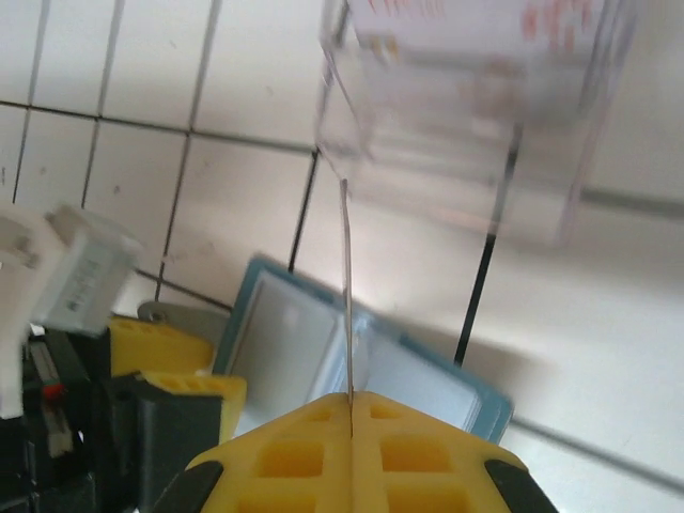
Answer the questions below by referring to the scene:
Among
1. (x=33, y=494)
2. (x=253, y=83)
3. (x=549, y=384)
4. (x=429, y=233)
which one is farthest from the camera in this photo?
(x=253, y=83)

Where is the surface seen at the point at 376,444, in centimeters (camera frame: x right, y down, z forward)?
(0.6, 3.0, 6.8)

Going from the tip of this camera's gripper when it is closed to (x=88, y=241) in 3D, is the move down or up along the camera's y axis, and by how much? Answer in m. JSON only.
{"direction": "up", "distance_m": 0.042}

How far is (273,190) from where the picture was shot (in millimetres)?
242

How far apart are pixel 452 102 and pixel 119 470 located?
205 millimetres

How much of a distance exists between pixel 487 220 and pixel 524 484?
14.5 cm

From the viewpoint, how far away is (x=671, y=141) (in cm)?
15.8

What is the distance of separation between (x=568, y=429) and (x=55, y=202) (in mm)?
388

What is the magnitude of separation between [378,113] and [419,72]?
1.61 inches

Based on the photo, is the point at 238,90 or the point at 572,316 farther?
the point at 238,90

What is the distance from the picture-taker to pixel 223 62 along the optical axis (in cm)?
26.3

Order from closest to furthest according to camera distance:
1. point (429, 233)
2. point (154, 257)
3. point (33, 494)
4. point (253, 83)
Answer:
point (33, 494), point (429, 233), point (253, 83), point (154, 257)

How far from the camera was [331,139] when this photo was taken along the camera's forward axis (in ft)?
0.739

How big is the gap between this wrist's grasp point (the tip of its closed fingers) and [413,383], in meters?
0.098

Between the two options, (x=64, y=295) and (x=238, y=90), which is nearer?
(x=64, y=295)

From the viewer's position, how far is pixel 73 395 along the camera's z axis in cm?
16.3

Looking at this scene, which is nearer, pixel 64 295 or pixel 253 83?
pixel 64 295

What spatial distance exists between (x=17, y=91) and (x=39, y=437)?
14.23 inches

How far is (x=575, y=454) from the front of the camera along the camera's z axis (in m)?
0.170

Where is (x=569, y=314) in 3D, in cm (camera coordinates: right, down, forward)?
(9.4, 2.2, 17.3)

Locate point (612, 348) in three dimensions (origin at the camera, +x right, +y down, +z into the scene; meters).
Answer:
(0.107, 0.035, 0.165)

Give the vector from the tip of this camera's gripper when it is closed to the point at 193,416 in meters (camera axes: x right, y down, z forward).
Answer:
(-0.066, 0.033, 0.088)

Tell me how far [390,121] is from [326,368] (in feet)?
0.426

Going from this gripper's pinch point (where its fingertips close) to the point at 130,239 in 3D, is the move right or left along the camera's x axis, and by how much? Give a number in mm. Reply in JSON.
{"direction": "left", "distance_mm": 84}

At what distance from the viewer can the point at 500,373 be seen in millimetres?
184

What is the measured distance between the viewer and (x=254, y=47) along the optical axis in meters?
0.251

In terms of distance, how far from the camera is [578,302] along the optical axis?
0.171m
